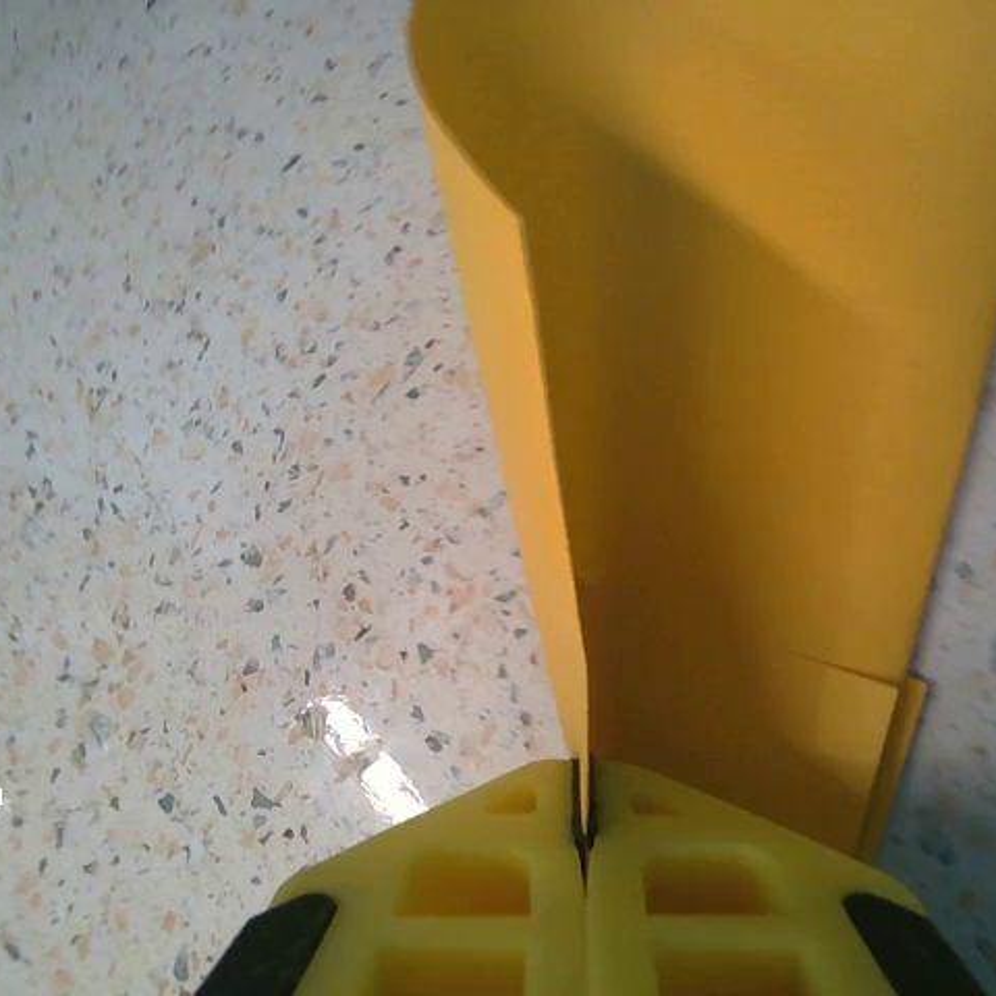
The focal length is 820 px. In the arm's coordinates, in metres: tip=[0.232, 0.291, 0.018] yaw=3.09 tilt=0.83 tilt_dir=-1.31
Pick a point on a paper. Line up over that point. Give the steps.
Paper: pixel (735, 218)
Where the gripper would land: (611, 805)
Offset right in the picture ≈ 0.022 m
Offset up in the picture ≈ 0.079 m
Picture right, in the arm's axes = (cos(yaw), sin(yaw)) = (cos(3.09), sin(3.09)) = (-0.999, 0.052)
Picture up, in the arm's axes = (-sin(yaw), cos(yaw)) = (-0.052, -0.999)
Move = offset right * picture right + offset up * picture up = 0.022 * (-0.999, 0.052) + 0.079 * (-0.052, -0.999) = (-0.026, -0.078) m
New position = tip + move = (0.232, 0.291) + (-0.026, -0.078) = (0.206, 0.213) m
Length of the move = sqrt((-0.026)^2 + (-0.078)^2) = 0.082 m
Lined up to begin with (within 0.02 m)? 0.082 >= 0.02, so no
